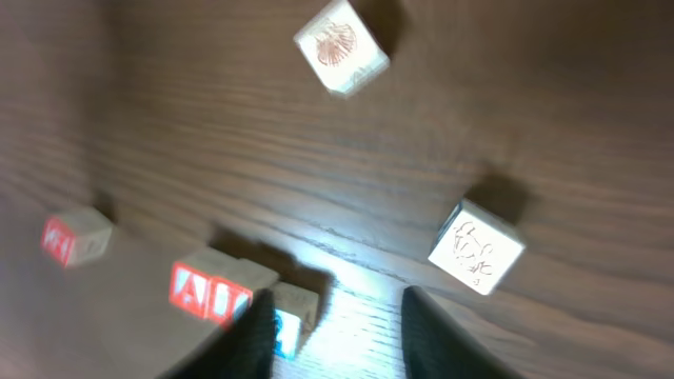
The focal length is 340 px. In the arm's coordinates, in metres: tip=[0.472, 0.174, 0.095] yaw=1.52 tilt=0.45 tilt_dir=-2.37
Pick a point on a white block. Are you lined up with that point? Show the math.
White block: pixel (348, 59)
Where the gripper would land: (396, 227)
Offset right in the image ≈ -0.019 m
Offset up in the image ≈ 0.085 m
Image right, in the arm's axes = (cos(yaw), sin(yaw)) = (cos(1.52), sin(1.52)) = (0.051, 0.999)
Image up, in the arm's axes = (-sin(yaw), cos(yaw)) = (-0.999, 0.051)
Move = offset right · image right + offset up · image up = -0.019 · (0.051, 0.999) + 0.085 · (-0.999, 0.051) = (-0.086, -0.015) m
Goal = tip + move = (0.472, 0.174) + (-0.086, -0.015) = (0.386, 0.159) m
Distance to move = √((-0.086)² + (-0.015)²) = 0.087 m
Lined up (within 0.02 m)? 0.087 ≥ 0.02, so no
